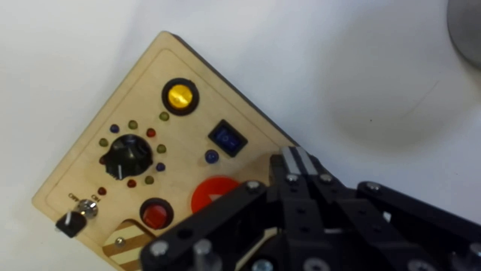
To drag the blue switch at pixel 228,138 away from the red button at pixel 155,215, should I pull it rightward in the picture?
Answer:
yes
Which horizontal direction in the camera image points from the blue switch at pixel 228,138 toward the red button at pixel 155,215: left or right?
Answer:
left
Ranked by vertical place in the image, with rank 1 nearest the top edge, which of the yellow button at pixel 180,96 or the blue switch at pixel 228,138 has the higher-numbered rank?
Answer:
the blue switch
